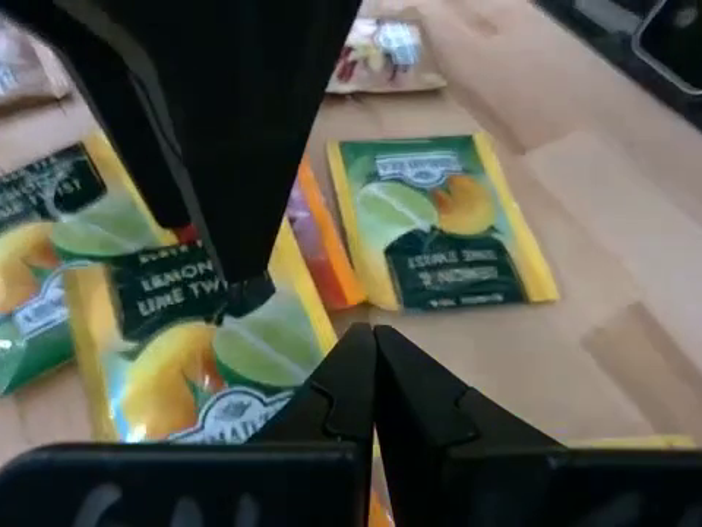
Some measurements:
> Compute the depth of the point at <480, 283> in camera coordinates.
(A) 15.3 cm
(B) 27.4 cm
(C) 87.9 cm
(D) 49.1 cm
A
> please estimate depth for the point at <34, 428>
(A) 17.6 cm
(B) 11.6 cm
B
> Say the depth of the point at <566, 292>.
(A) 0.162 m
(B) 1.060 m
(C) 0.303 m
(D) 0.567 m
A
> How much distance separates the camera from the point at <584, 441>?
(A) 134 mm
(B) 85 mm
A
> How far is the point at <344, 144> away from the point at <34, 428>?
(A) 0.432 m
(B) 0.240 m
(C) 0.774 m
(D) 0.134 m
D
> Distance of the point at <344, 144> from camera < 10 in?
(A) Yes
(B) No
A
